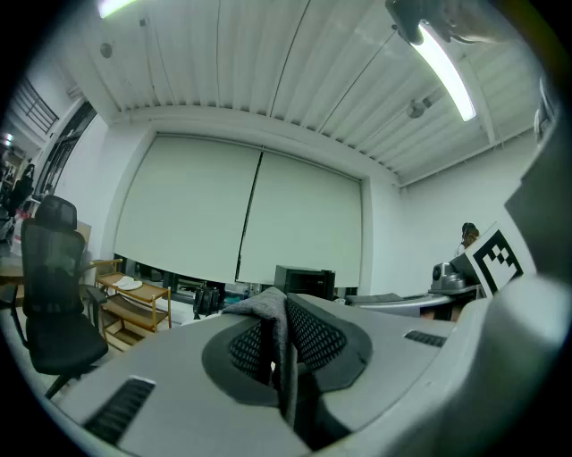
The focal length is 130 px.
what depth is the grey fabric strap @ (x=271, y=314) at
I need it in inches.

3.5 in.

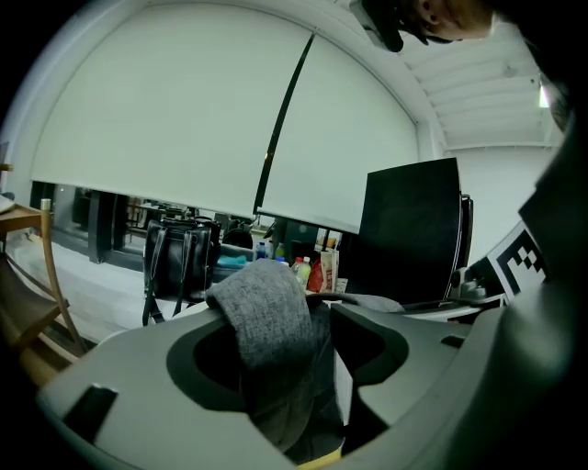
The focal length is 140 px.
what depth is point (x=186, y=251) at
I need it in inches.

15.4 in.

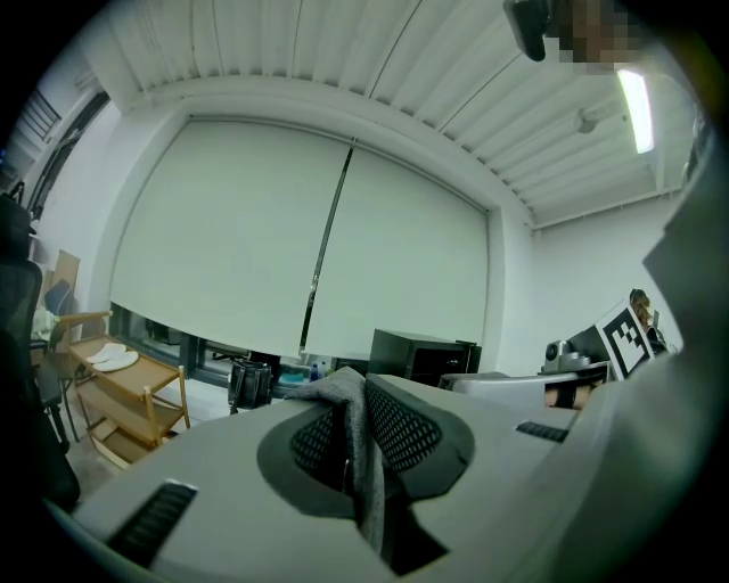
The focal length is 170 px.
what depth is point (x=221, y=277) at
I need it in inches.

35.2 in.

